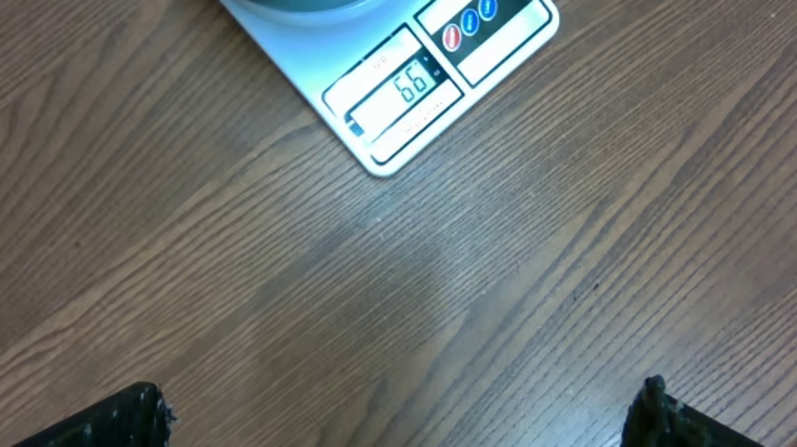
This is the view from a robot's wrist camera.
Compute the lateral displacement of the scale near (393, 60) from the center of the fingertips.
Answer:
0.6 cm to the left
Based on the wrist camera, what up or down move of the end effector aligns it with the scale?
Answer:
4.2 cm up
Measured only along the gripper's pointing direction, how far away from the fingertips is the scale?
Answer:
23.3 cm
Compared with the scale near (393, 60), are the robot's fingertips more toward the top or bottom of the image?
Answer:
bottom
